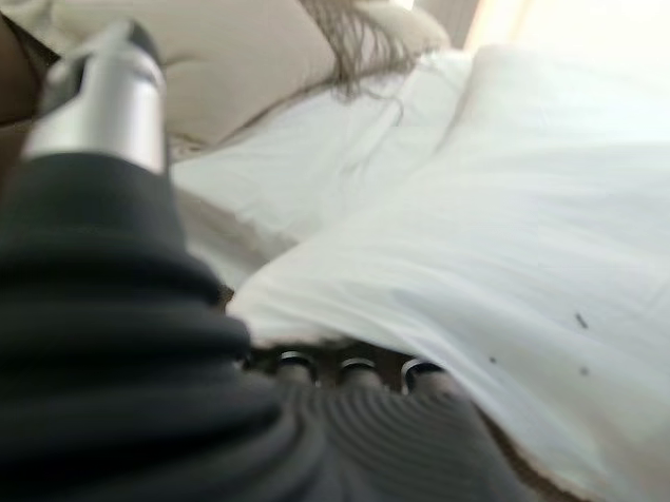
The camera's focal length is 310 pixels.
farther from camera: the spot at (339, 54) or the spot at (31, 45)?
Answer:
the spot at (339, 54)
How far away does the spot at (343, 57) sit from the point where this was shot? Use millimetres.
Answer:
885 millimeters
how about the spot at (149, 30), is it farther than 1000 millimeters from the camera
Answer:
nope
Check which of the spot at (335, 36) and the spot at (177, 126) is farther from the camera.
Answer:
the spot at (335, 36)
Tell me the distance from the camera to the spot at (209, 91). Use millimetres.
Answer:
575 millimeters
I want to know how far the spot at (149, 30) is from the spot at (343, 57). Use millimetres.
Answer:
516 millimeters
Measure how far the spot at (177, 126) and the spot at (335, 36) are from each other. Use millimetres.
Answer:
570 millimeters
